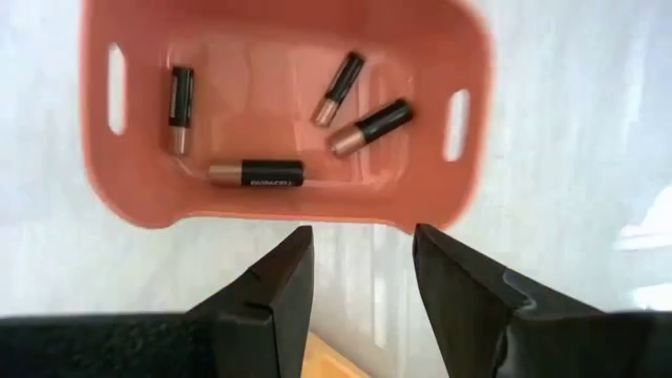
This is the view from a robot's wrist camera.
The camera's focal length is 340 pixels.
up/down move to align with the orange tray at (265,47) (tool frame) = 2.4 in up
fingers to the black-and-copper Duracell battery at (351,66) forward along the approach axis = 3.6 in
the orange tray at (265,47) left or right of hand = left
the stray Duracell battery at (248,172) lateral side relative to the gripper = left
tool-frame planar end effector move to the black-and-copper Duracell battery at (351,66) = 0.1 in left; 2.1 in up
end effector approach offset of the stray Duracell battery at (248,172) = 2.7 in
